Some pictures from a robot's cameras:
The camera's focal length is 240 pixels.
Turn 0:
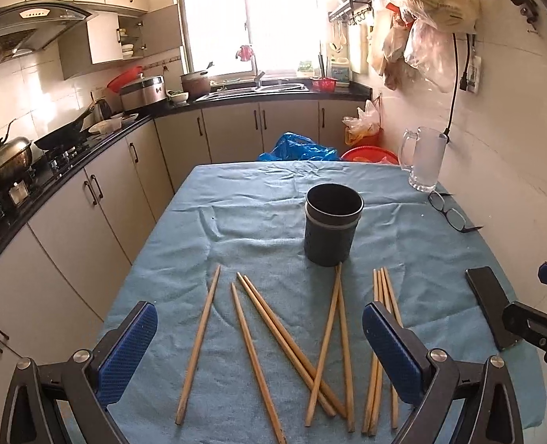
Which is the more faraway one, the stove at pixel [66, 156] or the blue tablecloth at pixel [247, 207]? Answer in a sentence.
It would be the stove.

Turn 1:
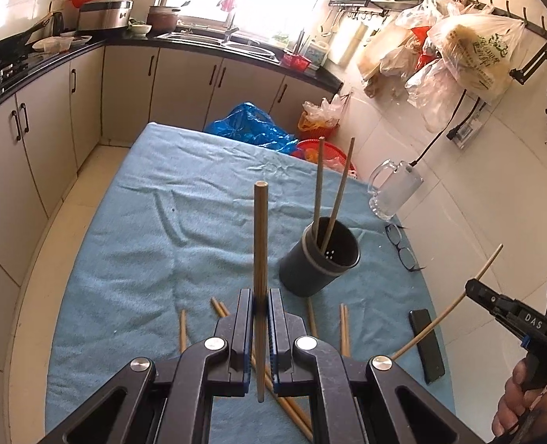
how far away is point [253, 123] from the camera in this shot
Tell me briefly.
Roughly 857 mm from the viewpoint.

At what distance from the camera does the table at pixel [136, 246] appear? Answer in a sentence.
The camera is 293 mm from the table at pixel [136, 246].

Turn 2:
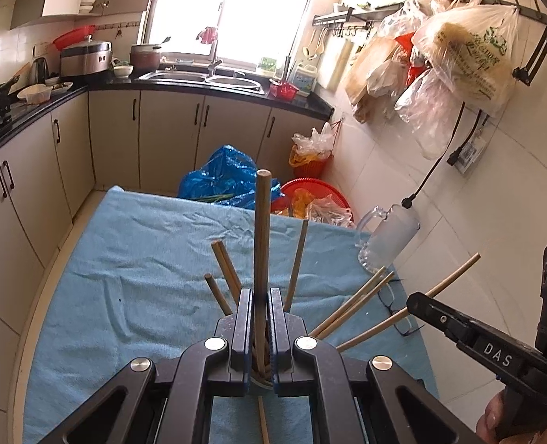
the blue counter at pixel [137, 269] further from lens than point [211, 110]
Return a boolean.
False

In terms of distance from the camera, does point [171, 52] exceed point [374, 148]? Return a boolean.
True

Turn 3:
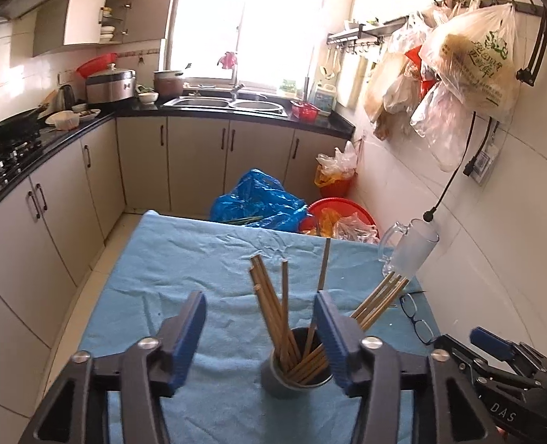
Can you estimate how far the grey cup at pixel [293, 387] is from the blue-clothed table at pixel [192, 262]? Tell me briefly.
Around 311 mm.

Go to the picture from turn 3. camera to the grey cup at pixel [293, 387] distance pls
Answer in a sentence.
The camera is 231 mm from the grey cup at pixel [293, 387].

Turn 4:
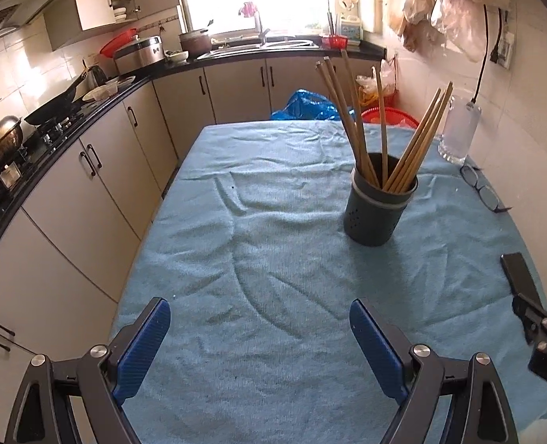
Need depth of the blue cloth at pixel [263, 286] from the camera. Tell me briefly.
Approximately 278 mm.

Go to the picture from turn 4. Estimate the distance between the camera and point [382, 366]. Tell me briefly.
73 mm or so.

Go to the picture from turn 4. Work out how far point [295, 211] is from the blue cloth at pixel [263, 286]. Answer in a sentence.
They're about 130 mm apart.

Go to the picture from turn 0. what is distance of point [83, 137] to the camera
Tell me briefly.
Looks like 991 mm.

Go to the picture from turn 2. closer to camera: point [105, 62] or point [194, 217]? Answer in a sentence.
It's point [194, 217].

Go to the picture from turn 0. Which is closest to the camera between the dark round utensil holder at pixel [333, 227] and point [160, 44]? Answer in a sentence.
The nearer one is the dark round utensil holder at pixel [333, 227].

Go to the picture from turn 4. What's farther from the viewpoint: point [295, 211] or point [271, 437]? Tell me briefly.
Point [295, 211], I'd say.

